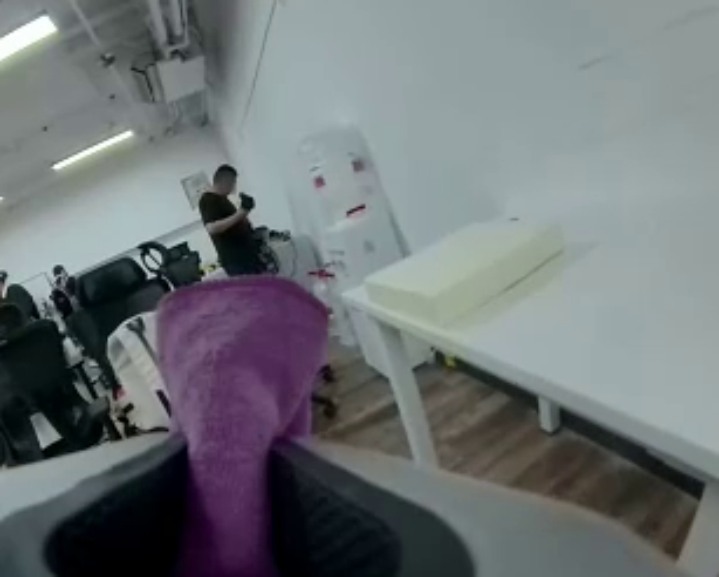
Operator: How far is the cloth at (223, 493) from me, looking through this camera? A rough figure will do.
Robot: 0.1 metres
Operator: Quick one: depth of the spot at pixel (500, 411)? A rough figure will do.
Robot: 1.5 metres
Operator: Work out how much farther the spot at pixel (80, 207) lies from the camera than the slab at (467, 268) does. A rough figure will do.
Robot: 3.1 metres
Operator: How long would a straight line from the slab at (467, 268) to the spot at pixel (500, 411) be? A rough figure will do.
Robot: 1.1 metres
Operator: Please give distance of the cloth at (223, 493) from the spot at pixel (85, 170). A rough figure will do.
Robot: 5.5 metres
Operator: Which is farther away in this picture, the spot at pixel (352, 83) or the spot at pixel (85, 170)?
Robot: the spot at pixel (85, 170)
